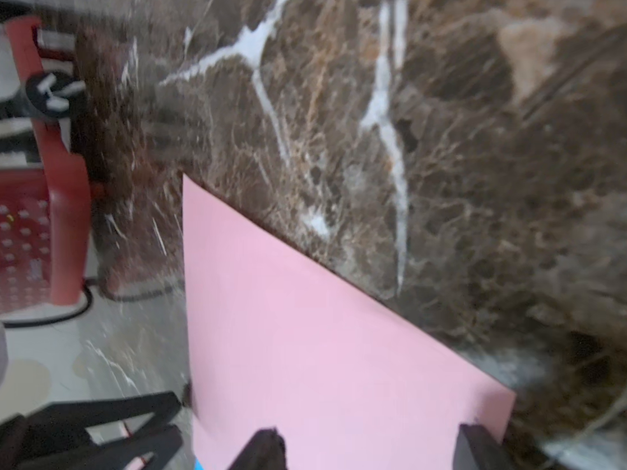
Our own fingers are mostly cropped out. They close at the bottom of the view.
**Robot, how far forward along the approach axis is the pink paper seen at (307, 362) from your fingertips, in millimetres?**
46mm

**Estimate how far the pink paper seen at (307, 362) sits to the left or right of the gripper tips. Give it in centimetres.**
Left 2.5cm

